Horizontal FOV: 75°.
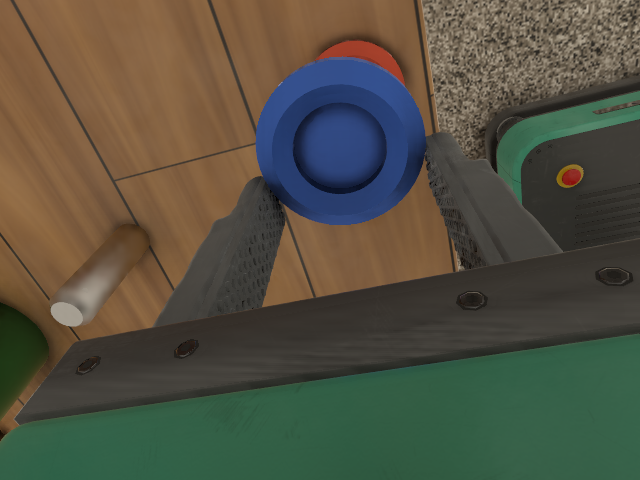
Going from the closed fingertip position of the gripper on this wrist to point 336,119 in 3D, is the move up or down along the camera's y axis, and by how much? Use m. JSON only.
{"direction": "up", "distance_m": 0.023}

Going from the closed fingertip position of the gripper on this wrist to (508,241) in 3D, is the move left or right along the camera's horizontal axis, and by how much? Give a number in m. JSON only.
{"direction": "right", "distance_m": 0.029}

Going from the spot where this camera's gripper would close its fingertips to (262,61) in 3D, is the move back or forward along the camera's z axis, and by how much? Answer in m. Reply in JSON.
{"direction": "forward", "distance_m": 0.087}

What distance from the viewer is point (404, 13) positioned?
0.252 metres

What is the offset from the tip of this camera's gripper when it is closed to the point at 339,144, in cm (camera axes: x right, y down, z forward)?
(-0.5, -1.4, -1.0)

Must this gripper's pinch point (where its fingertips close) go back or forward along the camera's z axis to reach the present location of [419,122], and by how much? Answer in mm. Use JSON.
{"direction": "back", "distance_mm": 24}

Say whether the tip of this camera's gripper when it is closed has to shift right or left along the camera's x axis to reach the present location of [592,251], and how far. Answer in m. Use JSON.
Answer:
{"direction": "right", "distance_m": 0.032}

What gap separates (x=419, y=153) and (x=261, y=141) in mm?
63

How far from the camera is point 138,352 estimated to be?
7.9cm

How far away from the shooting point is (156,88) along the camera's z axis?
283 mm

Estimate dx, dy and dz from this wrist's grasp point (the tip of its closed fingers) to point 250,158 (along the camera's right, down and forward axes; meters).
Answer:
(-0.064, -0.034, 0.122)

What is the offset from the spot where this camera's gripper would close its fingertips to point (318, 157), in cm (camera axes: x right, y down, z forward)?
(-1.4, -0.9, -0.7)

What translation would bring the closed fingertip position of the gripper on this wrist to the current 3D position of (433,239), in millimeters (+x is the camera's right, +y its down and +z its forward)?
(76, 25, 147)

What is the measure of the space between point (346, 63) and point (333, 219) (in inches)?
2.46

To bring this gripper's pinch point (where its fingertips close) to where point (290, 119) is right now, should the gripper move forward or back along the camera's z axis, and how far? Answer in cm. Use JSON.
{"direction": "back", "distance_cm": 2.3}

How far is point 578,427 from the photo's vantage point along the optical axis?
0.045 m

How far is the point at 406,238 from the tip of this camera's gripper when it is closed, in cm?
16.0

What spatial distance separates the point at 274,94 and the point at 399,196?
6.5 cm

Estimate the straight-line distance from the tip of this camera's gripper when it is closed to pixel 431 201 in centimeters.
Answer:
14.8

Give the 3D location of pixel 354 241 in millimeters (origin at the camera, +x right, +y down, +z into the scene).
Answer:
(28, 1, 336)
